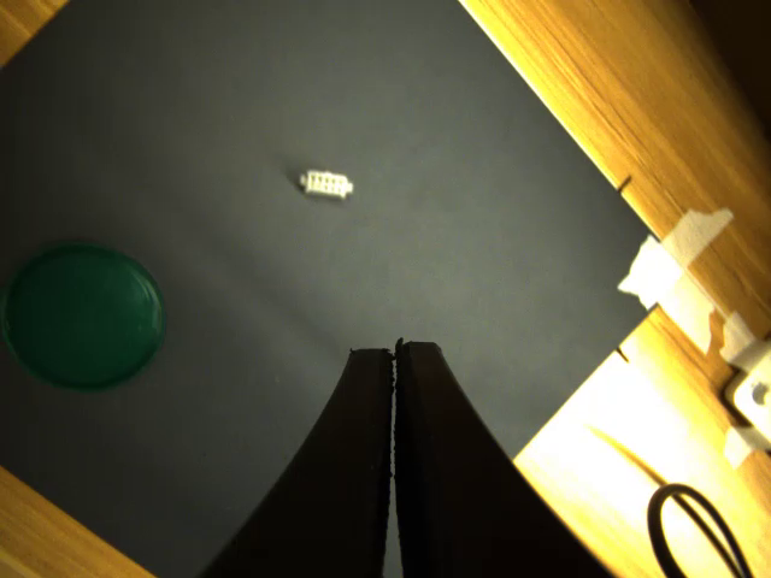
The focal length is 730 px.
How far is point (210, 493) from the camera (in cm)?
39.2
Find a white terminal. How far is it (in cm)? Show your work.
Pixel: (317, 181)
Opposite edges: (300, 180), (352, 187)
Size in pixels = sqrt((352 - 300)**2 + (187 - 180)**2) = 52 px
Physical size ~ 2.7 cm
Depth = focal length * physical size / size in pixels = 730 * 2.7 / 52 = 37.9 cm
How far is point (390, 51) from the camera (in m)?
0.380
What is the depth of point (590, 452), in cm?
42.9
